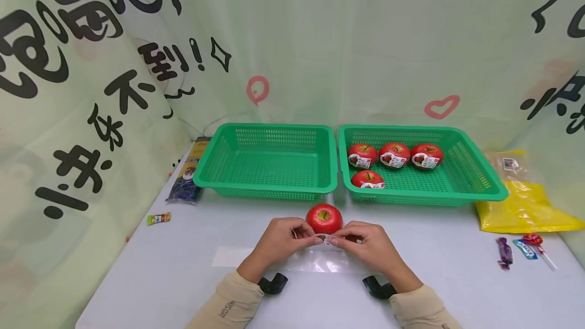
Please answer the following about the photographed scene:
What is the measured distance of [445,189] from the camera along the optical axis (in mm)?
604

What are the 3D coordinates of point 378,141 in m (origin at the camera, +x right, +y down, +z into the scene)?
(0.285, -0.075, 0.675)

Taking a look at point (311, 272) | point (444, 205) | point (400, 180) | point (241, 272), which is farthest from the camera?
point (400, 180)

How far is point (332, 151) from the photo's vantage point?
586 millimetres

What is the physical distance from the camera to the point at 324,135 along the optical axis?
0.657 m

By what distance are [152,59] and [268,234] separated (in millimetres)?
570

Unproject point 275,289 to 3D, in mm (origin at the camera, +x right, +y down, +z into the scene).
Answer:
(-18, 267, 426)

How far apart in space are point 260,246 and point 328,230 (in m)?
0.149

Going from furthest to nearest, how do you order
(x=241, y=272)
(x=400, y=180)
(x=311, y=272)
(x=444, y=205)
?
(x=400, y=180) → (x=444, y=205) → (x=311, y=272) → (x=241, y=272)

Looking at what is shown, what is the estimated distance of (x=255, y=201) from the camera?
1.989 ft

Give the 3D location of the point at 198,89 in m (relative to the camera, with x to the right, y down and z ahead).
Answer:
(-0.249, -0.238, 0.645)

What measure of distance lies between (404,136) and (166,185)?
71.7 centimetres

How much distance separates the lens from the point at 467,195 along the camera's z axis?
516 millimetres

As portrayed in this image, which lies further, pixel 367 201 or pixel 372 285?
pixel 367 201

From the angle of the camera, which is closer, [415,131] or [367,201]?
[367,201]

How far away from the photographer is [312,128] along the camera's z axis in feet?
2.139

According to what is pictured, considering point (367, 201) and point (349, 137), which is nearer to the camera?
point (367, 201)

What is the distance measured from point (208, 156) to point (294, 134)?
0.266 meters

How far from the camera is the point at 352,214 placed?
55.7 centimetres

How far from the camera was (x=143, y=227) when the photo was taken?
1.842 feet

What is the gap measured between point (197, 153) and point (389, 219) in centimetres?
59.3

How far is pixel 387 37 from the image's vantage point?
0.500 m

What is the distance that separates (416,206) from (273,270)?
39.3 cm
